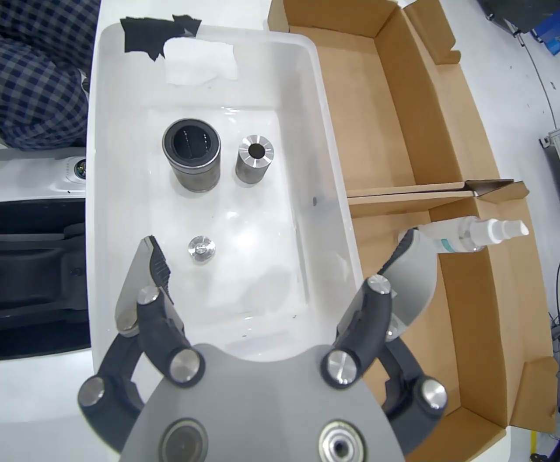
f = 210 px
Q: distance camera point (399,88)
a. 334.9 centimeters b. 154.7 centimeters c. 33.0 centimeters d. 71.4 centimeters
A: c
Q: depth check: point (108,285) vs the smaller grey steel cylinder at (254,159), which is farther
a. the smaller grey steel cylinder at (254,159) b. point (108,285)
A: a
Q: I need to know if point (391,90) is closer than 50 centimeters to the camera.
a. Yes b. No
A: a
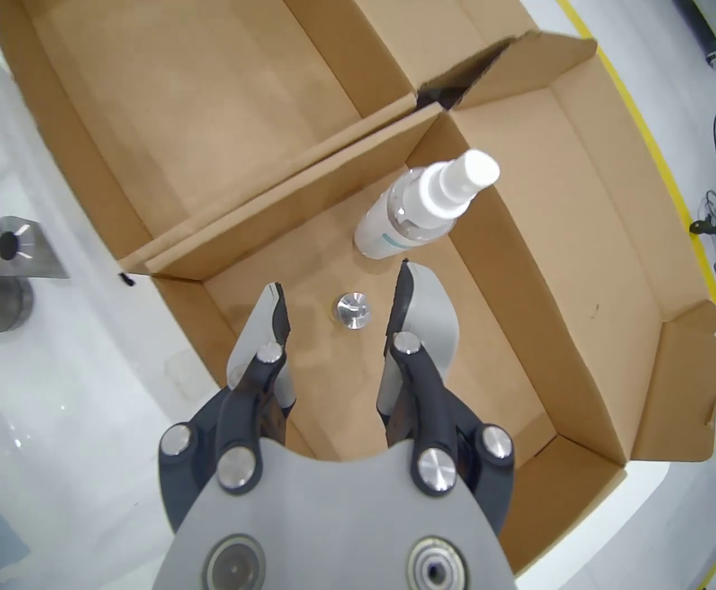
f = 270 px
Q: distance camera the small metal disc at (351,311)
a. 12.9 centimeters b. 18.3 centimeters
A: b
Q: depth check: point (150,182) vs the upright bottle at (416,208), which is farther
a. point (150,182) b. the upright bottle at (416,208)
A: a
Q: I need to know if point (273,46) is closer than 11 centimeters to the camera.
a. Yes b. No
A: b
